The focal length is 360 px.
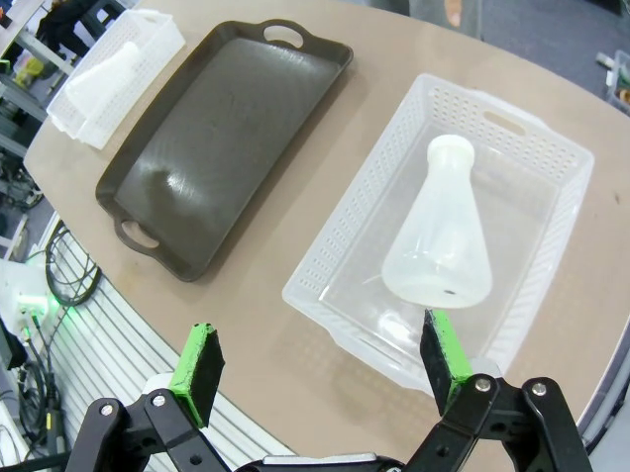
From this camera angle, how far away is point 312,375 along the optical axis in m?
0.38

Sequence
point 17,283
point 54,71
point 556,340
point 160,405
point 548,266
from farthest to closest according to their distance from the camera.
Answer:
point 54,71
point 17,283
point 556,340
point 548,266
point 160,405

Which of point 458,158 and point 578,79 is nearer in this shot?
point 458,158

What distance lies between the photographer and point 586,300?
31.5cm

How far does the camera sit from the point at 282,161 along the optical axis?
1.515 ft

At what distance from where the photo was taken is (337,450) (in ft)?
1.15

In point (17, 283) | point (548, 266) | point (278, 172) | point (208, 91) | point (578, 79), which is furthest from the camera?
point (578, 79)

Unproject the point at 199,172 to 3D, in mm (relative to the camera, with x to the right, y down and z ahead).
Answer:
(-165, -91, 490)

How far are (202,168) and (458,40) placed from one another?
420 millimetres

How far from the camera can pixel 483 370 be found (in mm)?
97

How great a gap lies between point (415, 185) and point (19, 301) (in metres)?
0.86

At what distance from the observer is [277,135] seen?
47.1 cm

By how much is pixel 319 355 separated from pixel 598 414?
1.27 metres

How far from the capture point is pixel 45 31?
5.610 ft

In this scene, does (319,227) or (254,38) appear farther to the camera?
(254,38)

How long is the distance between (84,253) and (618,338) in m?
0.99

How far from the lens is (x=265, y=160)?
1.524 ft

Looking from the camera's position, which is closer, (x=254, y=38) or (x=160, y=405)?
(x=160, y=405)

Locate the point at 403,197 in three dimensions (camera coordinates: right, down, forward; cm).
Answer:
(10.2, -4.5, 40.3)

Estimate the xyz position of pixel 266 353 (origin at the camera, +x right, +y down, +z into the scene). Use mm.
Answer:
(-56, 137, 400)

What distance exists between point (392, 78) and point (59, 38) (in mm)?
2663

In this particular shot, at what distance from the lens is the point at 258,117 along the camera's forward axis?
48.9 cm

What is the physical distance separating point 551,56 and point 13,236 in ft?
11.80
